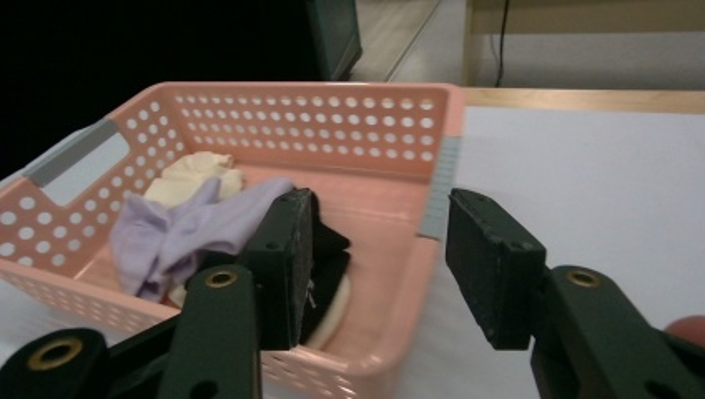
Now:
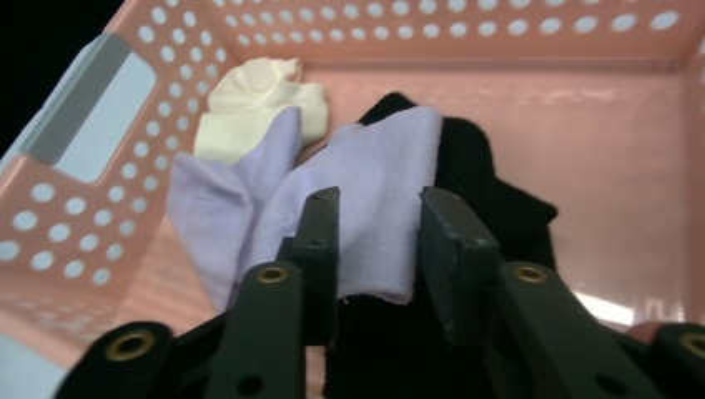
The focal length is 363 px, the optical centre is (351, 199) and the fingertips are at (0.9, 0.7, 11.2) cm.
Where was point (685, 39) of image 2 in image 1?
[433, 167]
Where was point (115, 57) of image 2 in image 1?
[106, 133]
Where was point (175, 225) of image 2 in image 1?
[111, 249]
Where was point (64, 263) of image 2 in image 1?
[20, 256]
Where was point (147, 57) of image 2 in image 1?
[127, 137]
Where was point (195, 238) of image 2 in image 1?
[126, 252]
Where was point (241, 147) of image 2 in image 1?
[175, 201]
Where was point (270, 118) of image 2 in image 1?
[200, 184]
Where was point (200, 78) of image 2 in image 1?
[160, 157]
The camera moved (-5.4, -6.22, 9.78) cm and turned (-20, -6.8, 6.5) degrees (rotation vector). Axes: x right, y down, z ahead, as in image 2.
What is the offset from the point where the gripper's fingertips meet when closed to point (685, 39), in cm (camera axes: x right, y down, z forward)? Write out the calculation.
Same point in image 1: (433, 167)
Lens distortion: small
With the camera's turn undone = (433, 167) rotated by (20, 6.8, -6.5) degrees = (479, 12)
Disparity in x = 479 - 685 = -206 px
Pixels from centre = 479 - 351 = 128 px
Depth = (focal length · move right - pixels from centre · move ahead) / disparity = (363 · (-5.4) - 128 · 9.78) / (-206) = (-1960.2 - 1251.84) / (-206) = -3212.04 / (-206) = 15.6 cm
Right of the camera = (x - centre x) · depth / focal length = (685 - 351) · 15.6 / 363 = 14.4 cm
Down from the camera = (y - centre y) · depth / focal length = (39 - 199) · 15.6 / 363 = -6.9 cm
From the fingertips = (right, down, depth) - fingertips = (14.4, -6.9, 15.6) - (0.9, 0.7, 11.2) = (13.5, -7.6, 4.4) cm
Is that point where the fingertips would close? no
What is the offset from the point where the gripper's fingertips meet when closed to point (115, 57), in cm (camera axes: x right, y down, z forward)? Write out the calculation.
Same point in image 1: (106, 133)
Lens distortion: small
With the camera's turn undone = (106, 133) rotated by (20, 6.8, -6.5) degrees = (127, 27)
Disparity in y = 27 - 57 = -30 px
Pixels from centre = 27 - 199 = -172 px
Depth = (focal length · move down - pixels from centre · move ahead) / disparity = (363 · (-6.22) - (-172) · 9.78) / (-30) = (-2257.86 - (-1682.16)) / (-30) = -575.7 / (-30) = 19.2 cm
Right of the camera ≈ -12.6 cm
Down from the camera ≈ -7.6 cm
From the fingertips = (right, down, depth) - fingertips = (-12.6, -7.6, 19.2) - (0.9, 0.7, 11.2) = (-13.5, -8.3, 8.0) cm
Is that point where the fingertips would close? no
